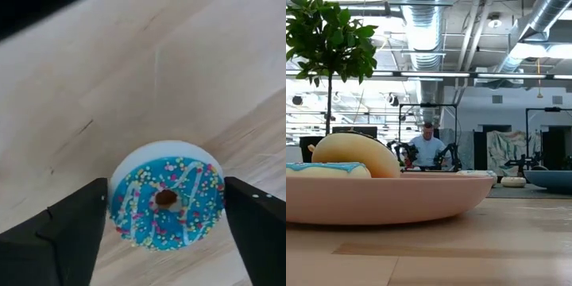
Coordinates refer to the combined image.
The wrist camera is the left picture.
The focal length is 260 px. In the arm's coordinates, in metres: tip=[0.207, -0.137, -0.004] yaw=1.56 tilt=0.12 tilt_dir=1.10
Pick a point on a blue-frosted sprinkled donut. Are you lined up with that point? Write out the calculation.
Blue-frosted sprinkled donut: at (165, 204)
Where the gripper would land: (168, 190)
Offset right in the image ≈ -0.002 m
Offset up in the image ≈ -0.001 m
Image right, in the arm's axes = (cos(yaw), sin(yaw)) = (cos(1.56), sin(1.56)) = (0.011, 1.000)
Image up, in the arm's axes = (-sin(yaw), cos(yaw)) = (-1.000, 0.011)
Move = offset right · image right + offset up · image up = -0.002 · (0.011, 1.000) + (-0.001) · (-1.000, 0.011) = (0.001, -0.002) m
Target = tip + move = (0.207, -0.137) + (0.001, -0.002) = (0.208, -0.139) m
Distance to move = √(0.001² + (-0.002)²) = 0.002 m
Lined up (within 0.02 m)? 0.002 < 0.02, so yes
